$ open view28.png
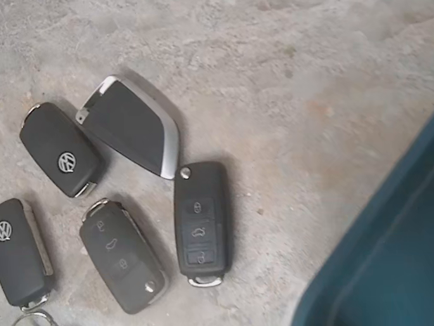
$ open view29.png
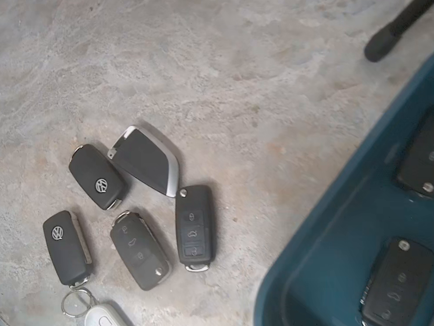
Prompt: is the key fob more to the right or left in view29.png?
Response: Left

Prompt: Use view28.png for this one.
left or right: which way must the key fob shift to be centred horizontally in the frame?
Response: Right

